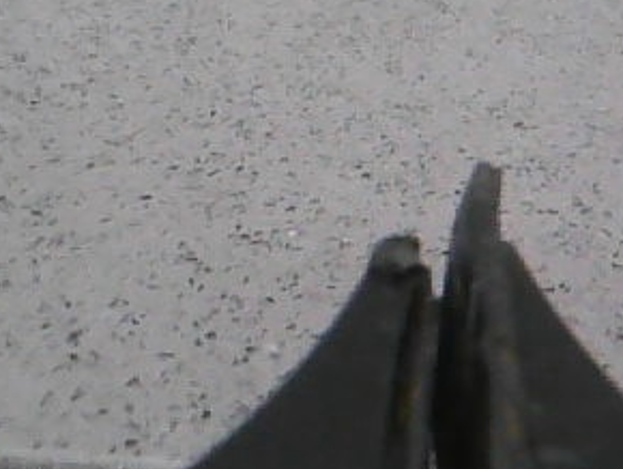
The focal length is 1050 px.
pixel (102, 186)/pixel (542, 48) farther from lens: pixel (542, 48)
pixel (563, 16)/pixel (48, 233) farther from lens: pixel (563, 16)
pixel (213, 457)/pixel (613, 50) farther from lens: pixel (613, 50)
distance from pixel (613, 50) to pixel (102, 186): 6.5 in
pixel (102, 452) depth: 8.0 in
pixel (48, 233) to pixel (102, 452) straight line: 2.8 in
